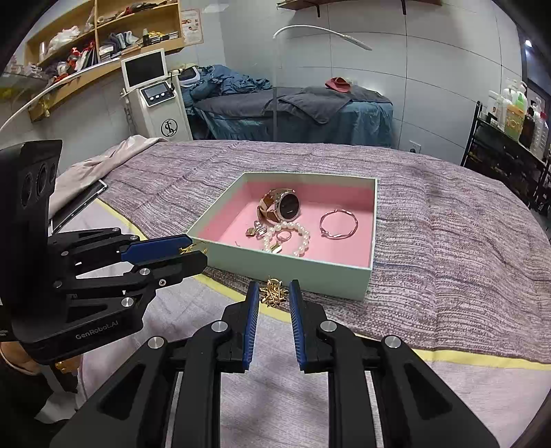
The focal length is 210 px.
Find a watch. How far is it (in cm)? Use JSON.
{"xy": [280, 204], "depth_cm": 26.9}
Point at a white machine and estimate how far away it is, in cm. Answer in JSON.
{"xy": [154, 94], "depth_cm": 106.4}
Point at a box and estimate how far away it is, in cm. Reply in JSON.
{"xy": [337, 268], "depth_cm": 16.0}
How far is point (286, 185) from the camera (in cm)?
30.6
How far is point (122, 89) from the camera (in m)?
0.962
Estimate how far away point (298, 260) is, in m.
0.172
